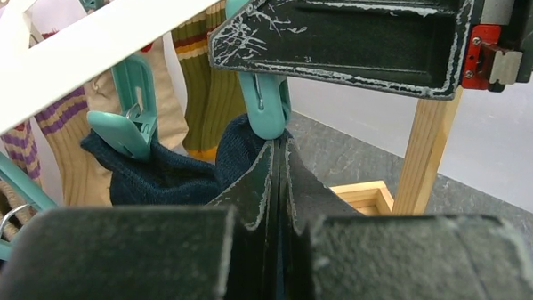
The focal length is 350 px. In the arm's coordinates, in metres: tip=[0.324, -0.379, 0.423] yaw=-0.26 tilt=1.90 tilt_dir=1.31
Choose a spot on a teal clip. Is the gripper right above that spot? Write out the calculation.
Teal clip: pixel (268, 109)
Spot straight below the gripper: (280, 147)
Offset right in the picture: about -0.005 m
Offset up in the picture: about 0.000 m
Picture right, in the arm's axes = (cos(yaw), sin(yaw)) = (cos(-0.26), sin(-0.26)) = (0.966, -0.257)
Picture up, in the arm's axes = (-sin(yaw), cos(yaw)) = (0.257, 0.966)
Move = offset right * picture right + offset up * picture up = -0.005 * (0.966, -0.257) + 0.000 * (0.257, 0.966) = (-0.005, 0.001) m
Target = tip + move = (0.324, -0.379) + (-0.005, 0.001) = (0.319, -0.378) m
Length of the move = sqrt((-0.005)^2 + 0.001^2) = 0.005 m
Lined up (within 0.02 m)? 0.005 < 0.02, so yes
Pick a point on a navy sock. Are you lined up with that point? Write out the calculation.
Navy sock: pixel (173, 172)
Spot straight below the gripper: (280, 147)
Offset right in the picture: about -0.051 m
Offset up in the picture: about 0.003 m
Picture right, in the arm's axes = (cos(yaw), sin(yaw)) = (cos(-0.26), sin(-0.26)) = (0.966, -0.257)
Picture up, in the arm's axes = (-sin(yaw), cos(yaw)) = (0.257, 0.966)
Move = offset right * picture right + offset up * picture up = -0.051 * (0.966, -0.257) + 0.003 * (0.257, 0.966) = (-0.048, 0.016) m
Target = tip + move = (0.324, -0.379) + (-0.048, 0.016) = (0.276, -0.363) m
Length of the move = sqrt((-0.048)^2 + 0.016^2) = 0.051 m
Lined up (within 0.02 m)? 0.051 >= 0.02, so no
